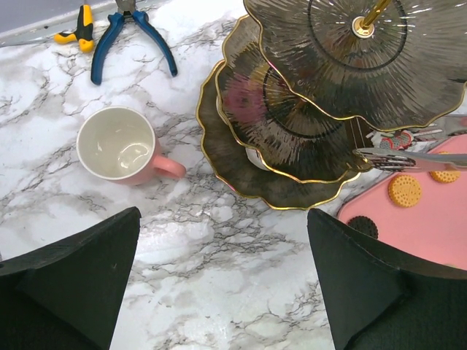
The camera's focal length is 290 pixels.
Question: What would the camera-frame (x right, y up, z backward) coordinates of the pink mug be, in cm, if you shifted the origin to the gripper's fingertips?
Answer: (-14.9, 6.4, -22.7)

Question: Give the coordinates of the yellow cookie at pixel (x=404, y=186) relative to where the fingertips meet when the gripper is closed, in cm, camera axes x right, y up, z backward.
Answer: (25.7, 0.7, -27.1)

